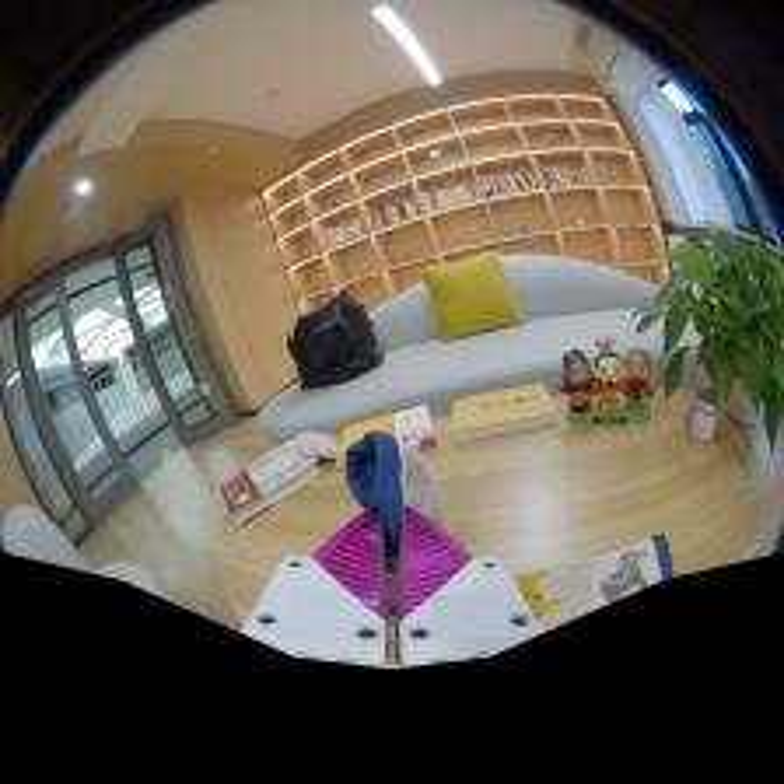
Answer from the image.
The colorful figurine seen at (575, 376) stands 4.7 inches high.
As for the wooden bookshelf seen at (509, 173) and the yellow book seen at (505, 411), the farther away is the wooden bookshelf.
